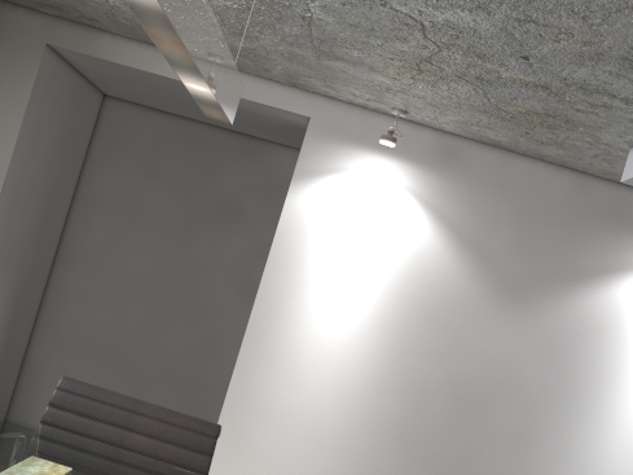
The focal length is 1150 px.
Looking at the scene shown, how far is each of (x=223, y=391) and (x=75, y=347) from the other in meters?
0.90

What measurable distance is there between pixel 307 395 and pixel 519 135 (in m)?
1.53

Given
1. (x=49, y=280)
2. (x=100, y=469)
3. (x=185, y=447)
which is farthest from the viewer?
(x=49, y=280)

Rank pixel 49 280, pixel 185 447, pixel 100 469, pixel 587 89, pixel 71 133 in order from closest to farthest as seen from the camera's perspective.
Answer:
pixel 100 469 < pixel 185 447 < pixel 587 89 < pixel 71 133 < pixel 49 280

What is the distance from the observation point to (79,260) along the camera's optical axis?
6719 mm

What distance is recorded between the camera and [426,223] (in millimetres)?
5330

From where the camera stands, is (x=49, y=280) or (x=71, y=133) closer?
(x=71, y=133)

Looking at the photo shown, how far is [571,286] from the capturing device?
531 cm

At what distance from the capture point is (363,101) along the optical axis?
5214mm

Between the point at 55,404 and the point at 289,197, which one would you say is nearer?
the point at 55,404

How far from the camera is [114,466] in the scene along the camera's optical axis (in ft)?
9.20

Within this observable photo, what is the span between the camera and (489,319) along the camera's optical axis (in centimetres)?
531

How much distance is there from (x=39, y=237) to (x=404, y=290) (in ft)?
7.09

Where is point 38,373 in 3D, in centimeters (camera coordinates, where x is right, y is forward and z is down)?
(-163, 669, 80)

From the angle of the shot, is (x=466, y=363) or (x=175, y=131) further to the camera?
(x=175, y=131)

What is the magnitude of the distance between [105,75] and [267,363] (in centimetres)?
178

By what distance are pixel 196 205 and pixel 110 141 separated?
629mm

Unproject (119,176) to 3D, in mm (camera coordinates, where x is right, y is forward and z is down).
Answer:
(-1157, 6740, -356)

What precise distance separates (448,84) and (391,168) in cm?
106

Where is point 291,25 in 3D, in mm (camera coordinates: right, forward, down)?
(-88, 4118, -756)

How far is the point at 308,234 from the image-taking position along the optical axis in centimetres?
534

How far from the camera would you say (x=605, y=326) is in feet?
17.4

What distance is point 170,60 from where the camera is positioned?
91.5 inches
